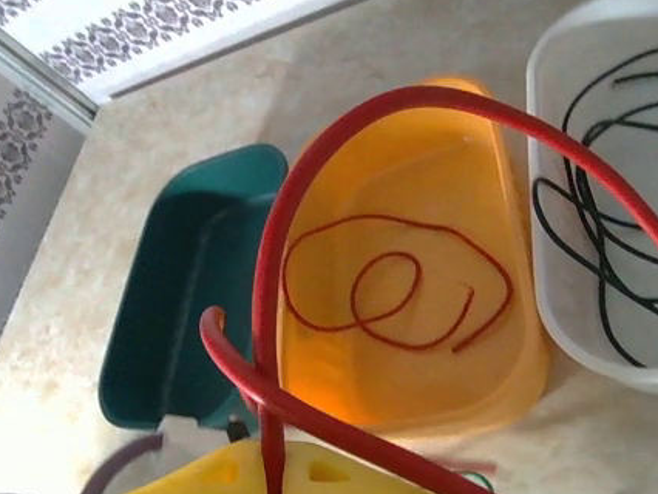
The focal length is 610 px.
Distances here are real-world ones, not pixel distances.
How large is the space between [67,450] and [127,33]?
532mm

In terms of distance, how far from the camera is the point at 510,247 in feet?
1.352

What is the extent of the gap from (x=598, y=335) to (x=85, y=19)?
2.378 ft

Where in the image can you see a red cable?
(261, 301)

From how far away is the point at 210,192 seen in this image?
0.573 meters

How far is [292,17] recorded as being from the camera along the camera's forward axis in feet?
2.324

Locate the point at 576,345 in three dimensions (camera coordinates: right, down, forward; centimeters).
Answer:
(11.9, 4.7, 30.7)

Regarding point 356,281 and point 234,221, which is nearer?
point 356,281

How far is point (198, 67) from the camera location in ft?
2.593

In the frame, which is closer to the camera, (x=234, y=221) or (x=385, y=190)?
(x=385, y=190)

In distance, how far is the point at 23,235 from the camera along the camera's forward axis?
2.805ft

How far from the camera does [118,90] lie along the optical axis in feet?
2.956

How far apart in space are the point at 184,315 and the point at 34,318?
0.286m

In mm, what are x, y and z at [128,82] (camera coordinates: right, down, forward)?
(-299, -246, 881)

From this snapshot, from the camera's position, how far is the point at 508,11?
0.521 metres

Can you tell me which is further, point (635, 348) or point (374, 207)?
point (374, 207)

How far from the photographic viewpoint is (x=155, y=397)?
51.4 cm

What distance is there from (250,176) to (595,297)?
0.303 metres
